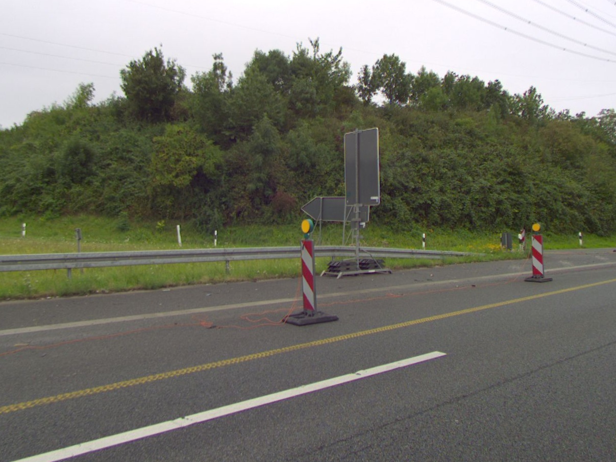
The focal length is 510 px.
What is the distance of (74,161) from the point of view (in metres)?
34.4

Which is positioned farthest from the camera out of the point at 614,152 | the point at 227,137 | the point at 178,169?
the point at 614,152

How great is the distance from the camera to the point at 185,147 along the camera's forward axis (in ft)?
108

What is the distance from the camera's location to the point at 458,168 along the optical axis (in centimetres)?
4092

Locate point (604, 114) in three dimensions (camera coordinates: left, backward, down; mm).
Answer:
(-41421, -75606, -15816)

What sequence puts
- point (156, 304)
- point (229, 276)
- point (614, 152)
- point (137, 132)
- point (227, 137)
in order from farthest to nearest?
point (614, 152)
point (137, 132)
point (227, 137)
point (229, 276)
point (156, 304)

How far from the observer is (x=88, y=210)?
33.6m

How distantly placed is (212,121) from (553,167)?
3312cm

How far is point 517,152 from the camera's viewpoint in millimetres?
47630

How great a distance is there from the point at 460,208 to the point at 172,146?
66.6ft

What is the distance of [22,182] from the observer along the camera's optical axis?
3416cm

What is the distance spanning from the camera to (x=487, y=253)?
21.7 metres

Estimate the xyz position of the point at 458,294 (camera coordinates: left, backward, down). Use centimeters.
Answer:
(-297, -1052, 123)

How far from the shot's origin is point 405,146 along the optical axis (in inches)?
1590

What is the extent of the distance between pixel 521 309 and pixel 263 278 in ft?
19.2

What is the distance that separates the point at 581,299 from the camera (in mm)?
10496

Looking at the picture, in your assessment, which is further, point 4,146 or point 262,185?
point 4,146

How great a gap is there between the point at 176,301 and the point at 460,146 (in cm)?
4003

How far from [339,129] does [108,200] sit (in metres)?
17.7

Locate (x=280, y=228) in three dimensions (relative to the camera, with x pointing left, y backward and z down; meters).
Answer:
(1.83, -32.91, -0.14)

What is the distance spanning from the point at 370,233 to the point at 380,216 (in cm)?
223

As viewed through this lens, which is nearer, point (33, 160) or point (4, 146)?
point (33, 160)
